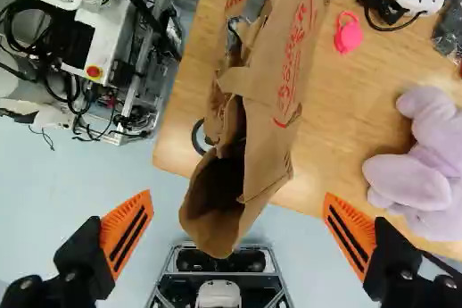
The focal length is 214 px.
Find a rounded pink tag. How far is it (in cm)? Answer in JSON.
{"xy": [348, 31], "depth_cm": 43.0}
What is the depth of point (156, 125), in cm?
108.8
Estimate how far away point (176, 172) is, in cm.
47.0
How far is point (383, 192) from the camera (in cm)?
43.4
